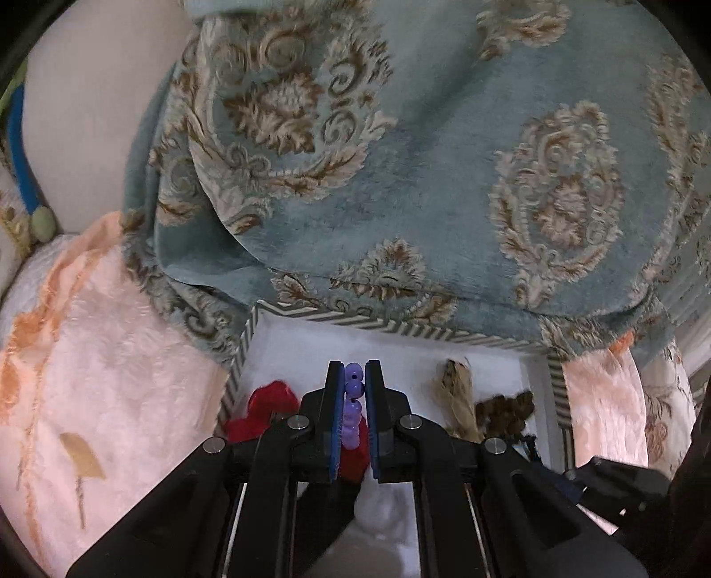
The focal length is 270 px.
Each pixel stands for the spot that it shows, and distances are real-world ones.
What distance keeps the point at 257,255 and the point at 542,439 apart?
0.359 m

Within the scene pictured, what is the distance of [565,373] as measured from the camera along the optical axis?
0.277m

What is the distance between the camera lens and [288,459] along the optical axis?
0.064 m

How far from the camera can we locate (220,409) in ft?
0.539

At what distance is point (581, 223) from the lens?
0.744 ft

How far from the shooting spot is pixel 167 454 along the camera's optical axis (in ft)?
0.517

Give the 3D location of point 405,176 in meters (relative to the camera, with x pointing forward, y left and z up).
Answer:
(0.214, -0.042, 0.104)

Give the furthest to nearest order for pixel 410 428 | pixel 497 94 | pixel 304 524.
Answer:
pixel 497 94, pixel 304 524, pixel 410 428

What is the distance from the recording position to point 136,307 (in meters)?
0.223

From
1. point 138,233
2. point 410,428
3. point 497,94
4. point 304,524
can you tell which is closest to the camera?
point 410,428

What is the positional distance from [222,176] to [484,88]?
9.37 inches

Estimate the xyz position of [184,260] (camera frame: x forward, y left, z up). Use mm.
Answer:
(232, 171, 38)

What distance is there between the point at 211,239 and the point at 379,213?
16.3cm

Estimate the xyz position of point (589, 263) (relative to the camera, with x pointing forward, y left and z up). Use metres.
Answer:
(0.251, -0.297, 0.043)

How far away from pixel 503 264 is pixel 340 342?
180 millimetres

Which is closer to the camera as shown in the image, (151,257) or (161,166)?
(161,166)

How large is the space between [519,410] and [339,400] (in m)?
0.211

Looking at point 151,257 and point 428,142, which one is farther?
point 151,257

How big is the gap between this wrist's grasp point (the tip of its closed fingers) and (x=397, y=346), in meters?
0.126

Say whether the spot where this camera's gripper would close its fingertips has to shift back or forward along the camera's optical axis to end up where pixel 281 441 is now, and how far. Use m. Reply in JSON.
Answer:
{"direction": "back", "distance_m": 0.060}

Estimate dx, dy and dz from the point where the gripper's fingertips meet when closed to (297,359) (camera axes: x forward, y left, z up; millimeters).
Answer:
(98, 51, -19)

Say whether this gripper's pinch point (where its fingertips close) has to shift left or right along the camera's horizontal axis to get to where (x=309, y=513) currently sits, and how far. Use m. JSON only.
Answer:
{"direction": "left", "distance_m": 0.032}

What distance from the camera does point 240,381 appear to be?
19.5 centimetres

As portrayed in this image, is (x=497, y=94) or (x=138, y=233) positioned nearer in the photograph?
(x=497, y=94)

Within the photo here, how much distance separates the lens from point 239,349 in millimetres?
195

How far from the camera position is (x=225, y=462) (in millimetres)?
60

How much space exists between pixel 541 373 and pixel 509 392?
0.057m
